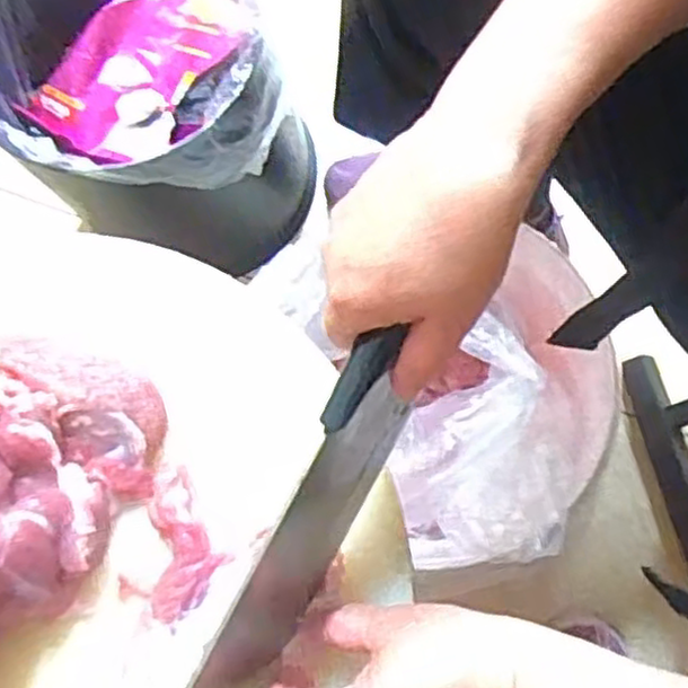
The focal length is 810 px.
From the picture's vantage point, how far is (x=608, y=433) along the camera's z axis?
1.665 feet

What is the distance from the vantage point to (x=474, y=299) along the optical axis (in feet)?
1.04

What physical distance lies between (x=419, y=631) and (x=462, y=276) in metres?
0.16

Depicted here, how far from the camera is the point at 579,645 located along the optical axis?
13.95 inches

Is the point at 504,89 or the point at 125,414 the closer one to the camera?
the point at 504,89

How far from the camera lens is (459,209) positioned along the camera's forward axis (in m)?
0.29

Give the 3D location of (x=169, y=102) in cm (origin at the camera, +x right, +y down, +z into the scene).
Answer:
(-12.7, -17.8, 60.3)

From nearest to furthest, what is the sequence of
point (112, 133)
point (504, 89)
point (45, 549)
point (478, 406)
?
point (504, 89)
point (45, 549)
point (478, 406)
point (112, 133)

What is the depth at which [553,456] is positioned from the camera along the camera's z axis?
0.50m

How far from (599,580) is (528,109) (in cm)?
52.4

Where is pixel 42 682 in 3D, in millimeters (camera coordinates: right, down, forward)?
(-151, 170, 438)

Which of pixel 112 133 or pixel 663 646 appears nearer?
pixel 112 133

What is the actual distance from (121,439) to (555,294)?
11.37 inches

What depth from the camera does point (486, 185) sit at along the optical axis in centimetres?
28.9

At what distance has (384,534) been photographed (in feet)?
1.42

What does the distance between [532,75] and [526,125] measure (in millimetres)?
22

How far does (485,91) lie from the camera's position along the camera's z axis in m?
0.30

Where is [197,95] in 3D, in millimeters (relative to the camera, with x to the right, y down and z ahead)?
(-113, -195, 641)

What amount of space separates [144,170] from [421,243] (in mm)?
311

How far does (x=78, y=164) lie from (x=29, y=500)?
9.25 inches

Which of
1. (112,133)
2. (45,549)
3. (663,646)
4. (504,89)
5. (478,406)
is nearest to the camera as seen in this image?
(504,89)

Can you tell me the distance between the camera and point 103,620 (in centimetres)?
44.2

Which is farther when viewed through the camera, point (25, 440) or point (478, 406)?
point (478, 406)
